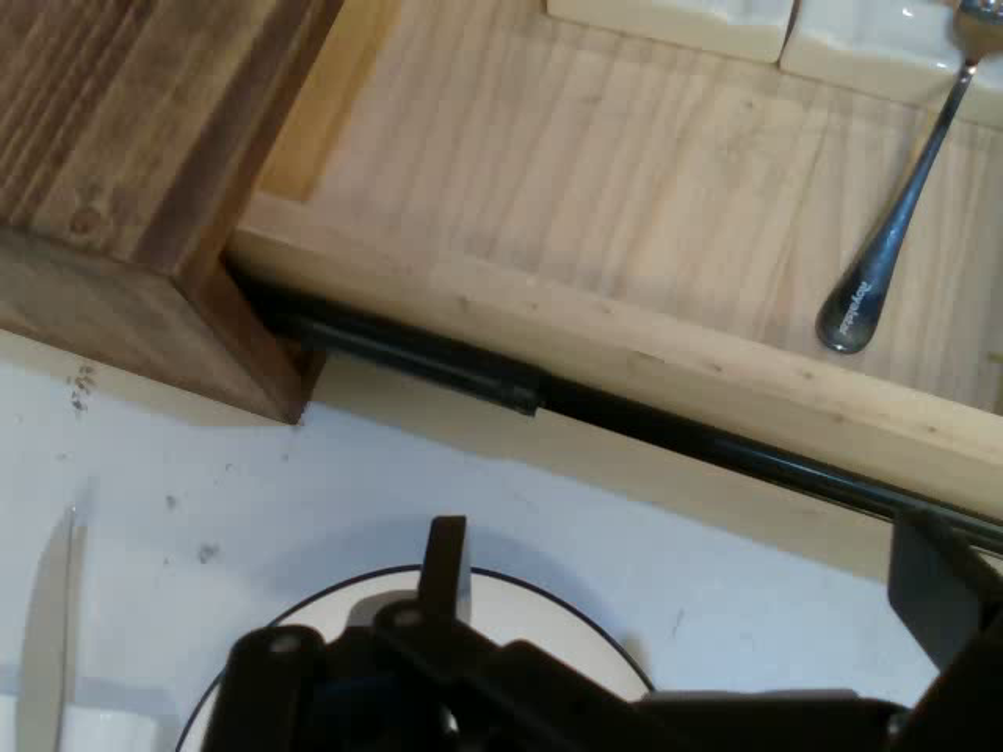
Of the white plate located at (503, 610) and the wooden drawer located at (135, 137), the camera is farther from the white plate.
